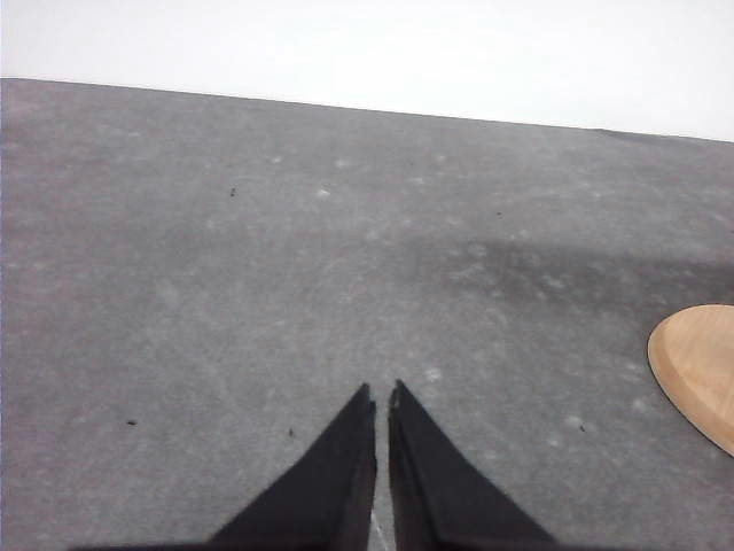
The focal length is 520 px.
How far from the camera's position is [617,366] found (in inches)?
12.55

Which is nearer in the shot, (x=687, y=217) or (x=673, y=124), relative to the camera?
(x=687, y=217)

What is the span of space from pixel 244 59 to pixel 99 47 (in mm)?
176

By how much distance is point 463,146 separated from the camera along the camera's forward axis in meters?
0.632

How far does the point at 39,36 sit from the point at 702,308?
2.493ft

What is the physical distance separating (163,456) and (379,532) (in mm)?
101

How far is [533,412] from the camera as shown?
27.9 cm

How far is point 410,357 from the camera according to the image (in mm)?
305

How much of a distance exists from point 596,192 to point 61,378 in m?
0.505

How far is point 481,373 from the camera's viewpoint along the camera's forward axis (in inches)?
11.84

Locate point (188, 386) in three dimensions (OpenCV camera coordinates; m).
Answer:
(-0.099, 0.057, 0.268)

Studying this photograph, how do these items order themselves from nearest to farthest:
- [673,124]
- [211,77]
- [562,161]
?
1. [562,161]
2. [211,77]
3. [673,124]

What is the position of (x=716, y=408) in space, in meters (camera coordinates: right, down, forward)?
(0.179, 0.072, 0.281)

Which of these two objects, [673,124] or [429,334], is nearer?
[429,334]

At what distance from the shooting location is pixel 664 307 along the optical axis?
1.250ft

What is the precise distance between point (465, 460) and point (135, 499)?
180 mm

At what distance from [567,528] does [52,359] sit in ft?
0.865

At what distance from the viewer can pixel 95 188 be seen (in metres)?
0.435

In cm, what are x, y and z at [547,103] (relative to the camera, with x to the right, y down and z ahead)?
(23.0, -23.7, 72.7)

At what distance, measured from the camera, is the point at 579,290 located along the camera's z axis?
0.388 meters

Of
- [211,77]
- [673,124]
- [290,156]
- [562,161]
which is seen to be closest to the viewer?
[290,156]

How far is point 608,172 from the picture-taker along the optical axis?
606mm

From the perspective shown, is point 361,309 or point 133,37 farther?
point 133,37
